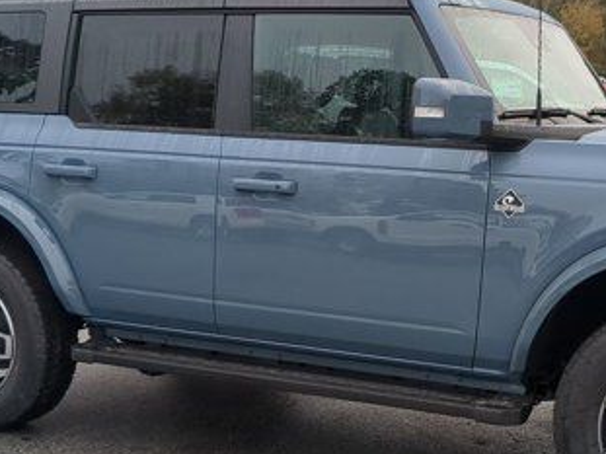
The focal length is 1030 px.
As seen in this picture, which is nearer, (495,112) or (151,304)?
(495,112)

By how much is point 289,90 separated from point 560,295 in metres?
1.42

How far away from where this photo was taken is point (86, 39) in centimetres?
476

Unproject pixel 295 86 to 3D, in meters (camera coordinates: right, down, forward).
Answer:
(-0.03, -0.57, 4.21)

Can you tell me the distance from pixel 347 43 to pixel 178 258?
1137 mm

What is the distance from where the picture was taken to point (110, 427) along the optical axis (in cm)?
511

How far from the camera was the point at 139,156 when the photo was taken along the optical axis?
447cm

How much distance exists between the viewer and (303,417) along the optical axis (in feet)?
17.0

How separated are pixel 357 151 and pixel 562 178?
82 cm

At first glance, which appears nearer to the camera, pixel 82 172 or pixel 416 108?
pixel 416 108

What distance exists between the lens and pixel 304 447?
473cm

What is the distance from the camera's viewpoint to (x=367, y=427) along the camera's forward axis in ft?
16.4

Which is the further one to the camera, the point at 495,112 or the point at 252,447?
the point at 252,447

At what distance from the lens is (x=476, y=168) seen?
145 inches

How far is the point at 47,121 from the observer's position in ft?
15.7

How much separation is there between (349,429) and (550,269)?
177cm

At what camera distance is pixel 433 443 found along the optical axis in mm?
4752

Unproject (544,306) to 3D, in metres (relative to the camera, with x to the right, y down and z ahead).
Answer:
(0.85, 0.28, 3.55)

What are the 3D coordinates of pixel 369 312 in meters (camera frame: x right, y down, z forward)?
(0.25, 0.33, 3.92)

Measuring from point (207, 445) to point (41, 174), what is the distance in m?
1.43

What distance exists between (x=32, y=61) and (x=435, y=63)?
2.02 meters
